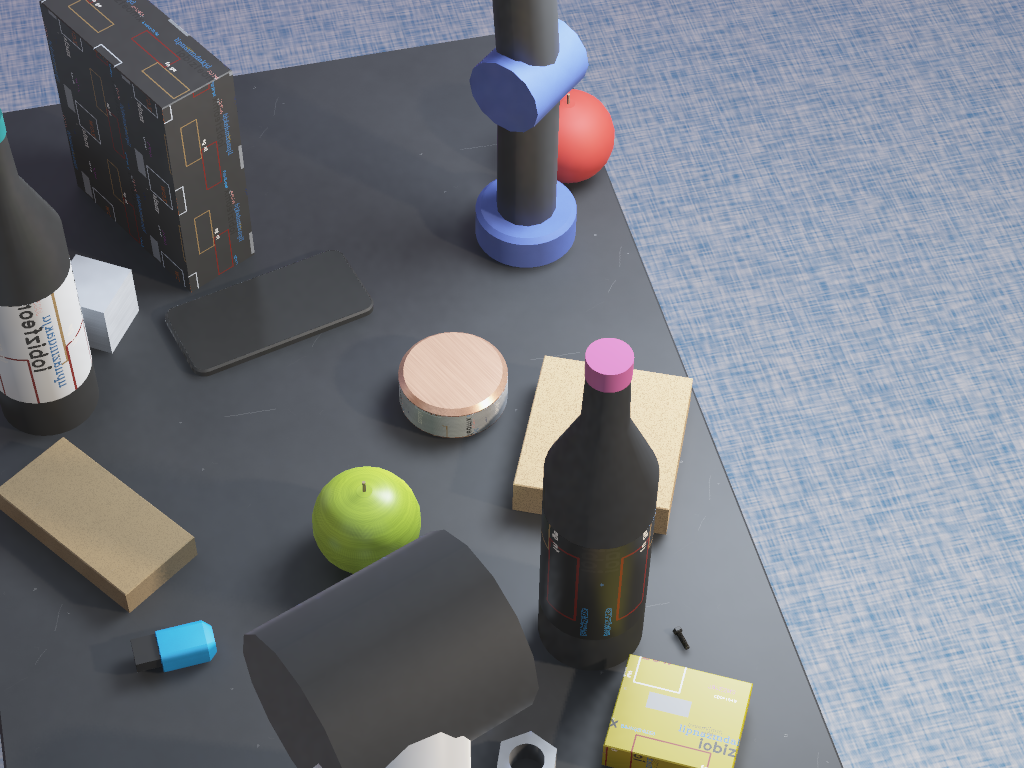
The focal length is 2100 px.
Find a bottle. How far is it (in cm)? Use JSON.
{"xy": [597, 521], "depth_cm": 135.5}
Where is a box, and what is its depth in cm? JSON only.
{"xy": [675, 718], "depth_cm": 143.9}
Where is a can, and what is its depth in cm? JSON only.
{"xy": [453, 384], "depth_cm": 161.5}
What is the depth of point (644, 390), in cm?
161.7
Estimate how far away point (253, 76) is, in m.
1.887
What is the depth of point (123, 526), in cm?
154.1
